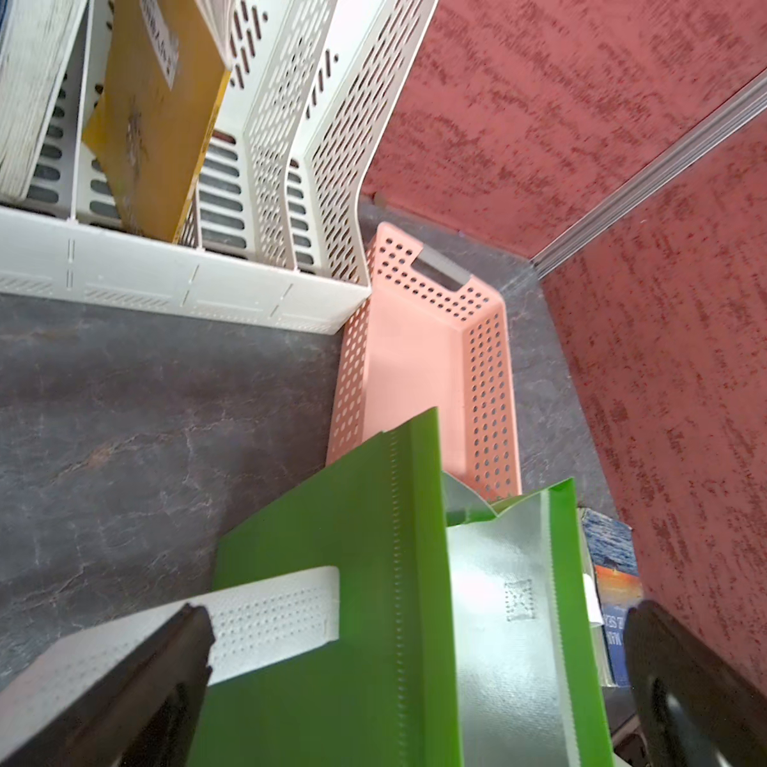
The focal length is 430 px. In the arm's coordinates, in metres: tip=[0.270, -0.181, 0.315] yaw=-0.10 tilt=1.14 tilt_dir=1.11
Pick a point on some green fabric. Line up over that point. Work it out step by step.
Green fabric: pixel (353, 704)
Where the gripper would land: (286, 637)
Offset right in the image ≈ 0.028 m
Offset up in the image ≈ -0.018 m
Image right, in the arm's axes = (cos(yaw), sin(yaw)) = (cos(-0.10), sin(-0.10)) = (0.995, -0.100)
Image up, in the arm's axes = (-sin(yaw), cos(yaw)) = (0.100, 0.995)
Move = offset right × image right + offset up × image up = 0.028 × (0.995, -0.100) + (-0.018) × (0.100, 0.995) = (0.026, -0.021) m
New position = tip + move = (0.270, -0.181) + (0.026, -0.021) = (0.296, -0.202) m
Distance to move = √(0.026² + (-0.021)²) = 0.033 m
Lined up before the move (within 0.02 m)? 0.033 ≥ 0.02, so no
